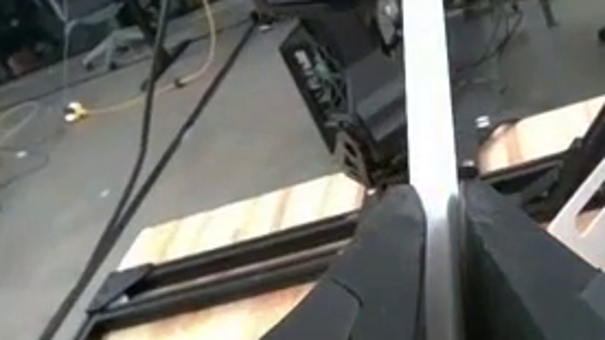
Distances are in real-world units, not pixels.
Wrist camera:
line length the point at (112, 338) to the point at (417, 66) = 0.7 m
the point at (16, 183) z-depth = 4.6 m
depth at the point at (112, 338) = 0.8 m
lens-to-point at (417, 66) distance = 0.1 m
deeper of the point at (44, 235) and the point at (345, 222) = The point at (44, 235)
